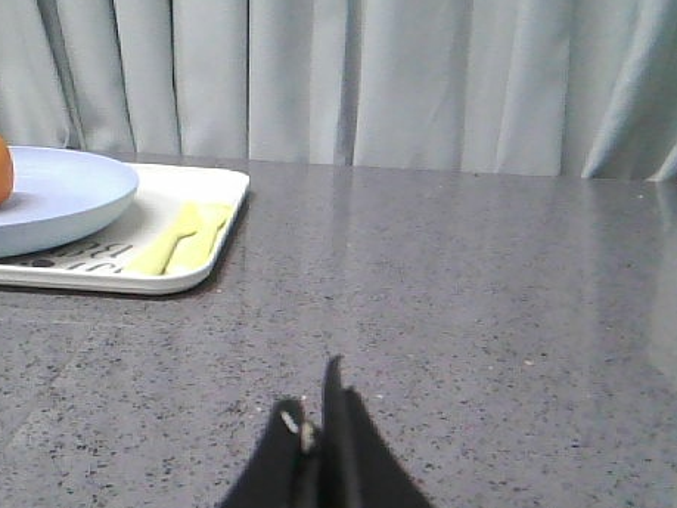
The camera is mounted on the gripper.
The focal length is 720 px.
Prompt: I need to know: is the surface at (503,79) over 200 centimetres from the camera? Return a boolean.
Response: false

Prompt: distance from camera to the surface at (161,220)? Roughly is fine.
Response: The surface at (161,220) sits about 55 centimetres away.

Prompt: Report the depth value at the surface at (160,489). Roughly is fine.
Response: 26 centimetres, roughly.

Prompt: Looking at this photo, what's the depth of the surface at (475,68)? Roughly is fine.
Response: Roughly 75 centimetres.

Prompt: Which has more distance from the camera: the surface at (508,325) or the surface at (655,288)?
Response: The surface at (655,288) is the farther one.

